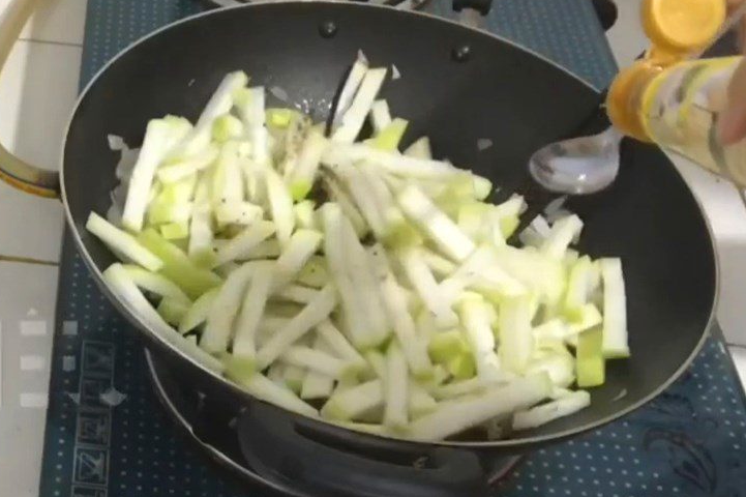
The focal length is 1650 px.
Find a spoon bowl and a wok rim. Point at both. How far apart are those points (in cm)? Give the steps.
Spoon bowl: pixel (578, 164), depth: about 90.4 cm
Wok rim: pixel (338, 428), depth: about 72.0 cm
Difference across the image: about 19.1 cm
Depth difference = 90.4 - 72.0 = 18.4 cm
Distance = sqrt(difference across the image^2 + depth difference^2) = sqrt(19.1^2 + 18.4^2) = 26.5 cm
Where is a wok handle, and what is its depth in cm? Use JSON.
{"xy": [363, 470], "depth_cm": 71.0}
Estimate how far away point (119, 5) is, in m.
1.059
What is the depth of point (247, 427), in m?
0.725
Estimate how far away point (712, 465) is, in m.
0.900
